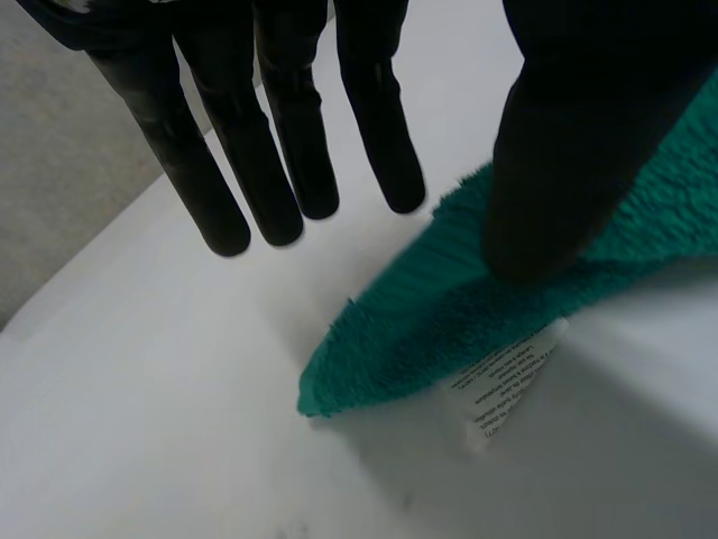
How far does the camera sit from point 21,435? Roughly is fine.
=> 12 inches
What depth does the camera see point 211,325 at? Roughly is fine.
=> 11 inches
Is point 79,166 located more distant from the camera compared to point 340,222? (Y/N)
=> Y
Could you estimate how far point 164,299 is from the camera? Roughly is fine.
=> 13 inches
